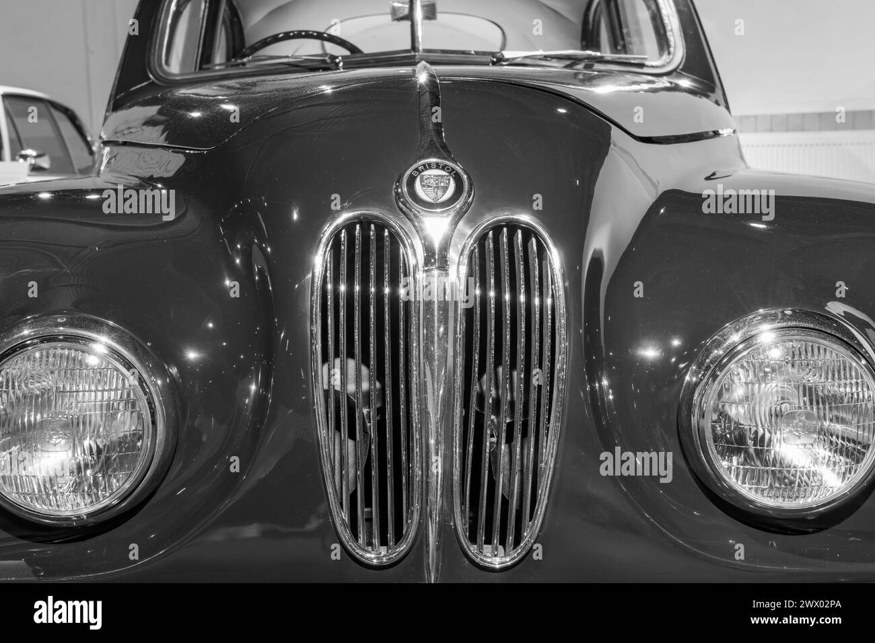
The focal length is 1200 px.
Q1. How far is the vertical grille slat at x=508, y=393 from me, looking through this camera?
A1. Looks like 57.3 in.

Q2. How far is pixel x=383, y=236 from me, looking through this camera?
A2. Looks like 58.9 in.

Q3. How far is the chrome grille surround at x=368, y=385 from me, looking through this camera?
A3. Looks like 57.7 in.

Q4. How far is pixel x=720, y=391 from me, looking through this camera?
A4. Looks like 54.8 in.

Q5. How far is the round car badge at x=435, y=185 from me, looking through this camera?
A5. Looks like 59.2 in.

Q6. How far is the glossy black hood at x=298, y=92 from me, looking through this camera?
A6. Looks like 67.6 in.

